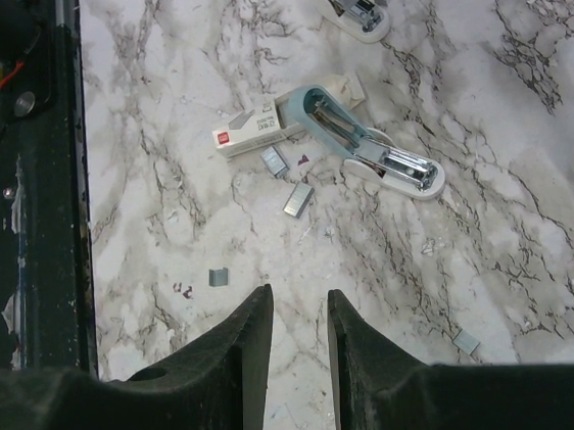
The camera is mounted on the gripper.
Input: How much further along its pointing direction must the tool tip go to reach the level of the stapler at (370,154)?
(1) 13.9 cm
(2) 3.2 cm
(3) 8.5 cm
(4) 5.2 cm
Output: 1
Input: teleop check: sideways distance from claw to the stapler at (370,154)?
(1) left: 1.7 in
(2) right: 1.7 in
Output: 2
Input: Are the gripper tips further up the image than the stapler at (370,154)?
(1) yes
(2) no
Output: 2
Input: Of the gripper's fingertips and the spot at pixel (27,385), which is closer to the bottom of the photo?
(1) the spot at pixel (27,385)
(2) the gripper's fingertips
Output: 1
